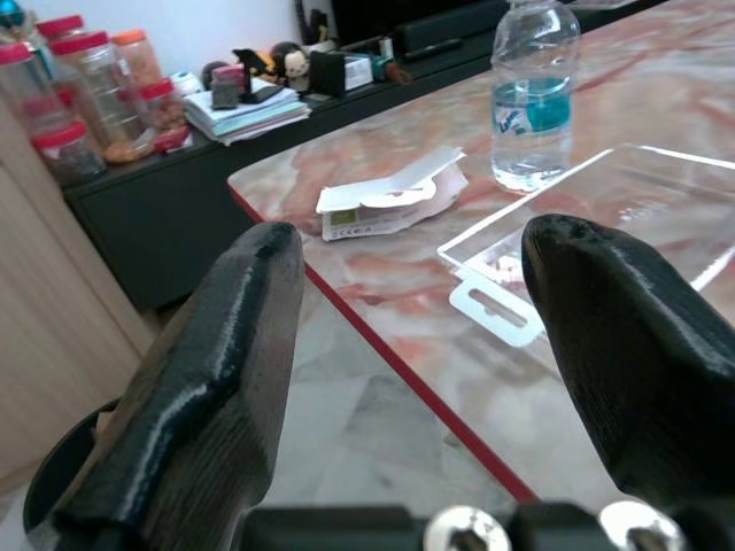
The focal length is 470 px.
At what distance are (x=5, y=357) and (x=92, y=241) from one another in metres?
0.274

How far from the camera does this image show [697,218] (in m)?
0.252

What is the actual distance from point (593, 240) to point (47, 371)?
1.100m

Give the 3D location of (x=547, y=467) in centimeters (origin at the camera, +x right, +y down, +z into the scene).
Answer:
(6.3, 6.9, 16.1)

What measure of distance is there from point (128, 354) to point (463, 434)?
3.207 ft

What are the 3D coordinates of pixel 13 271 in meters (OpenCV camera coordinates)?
(-0.621, 0.003, 0.810)

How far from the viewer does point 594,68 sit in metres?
0.493

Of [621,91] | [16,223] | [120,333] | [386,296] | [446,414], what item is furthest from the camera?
[120,333]

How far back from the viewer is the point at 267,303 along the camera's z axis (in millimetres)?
66

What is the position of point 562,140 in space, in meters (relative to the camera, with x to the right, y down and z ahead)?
(0.132, -0.087, 0.312)

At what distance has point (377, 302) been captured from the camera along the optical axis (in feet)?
0.829

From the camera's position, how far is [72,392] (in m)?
0.966

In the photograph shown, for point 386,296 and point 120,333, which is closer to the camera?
point 386,296

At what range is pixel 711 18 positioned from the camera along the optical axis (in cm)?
55.4

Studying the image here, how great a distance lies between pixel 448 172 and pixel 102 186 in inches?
34.41

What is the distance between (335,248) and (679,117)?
28.6cm

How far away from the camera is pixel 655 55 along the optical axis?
48.8cm

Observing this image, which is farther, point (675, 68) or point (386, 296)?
point (675, 68)

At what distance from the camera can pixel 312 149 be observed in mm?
464

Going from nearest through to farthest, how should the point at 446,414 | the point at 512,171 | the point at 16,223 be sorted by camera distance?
the point at 446,414
the point at 512,171
the point at 16,223

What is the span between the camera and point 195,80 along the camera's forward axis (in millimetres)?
1233

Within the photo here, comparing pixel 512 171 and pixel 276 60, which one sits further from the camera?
pixel 276 60

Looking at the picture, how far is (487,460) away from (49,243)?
893 millimetres
